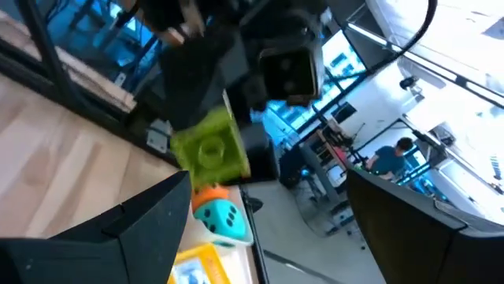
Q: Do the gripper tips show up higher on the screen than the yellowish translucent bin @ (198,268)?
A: yes
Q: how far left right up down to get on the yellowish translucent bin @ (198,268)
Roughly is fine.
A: left: 0.10 m, then down: 0.29 m
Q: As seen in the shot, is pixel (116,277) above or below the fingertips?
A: below
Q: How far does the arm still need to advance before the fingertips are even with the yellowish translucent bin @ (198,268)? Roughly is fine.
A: 0.23 m
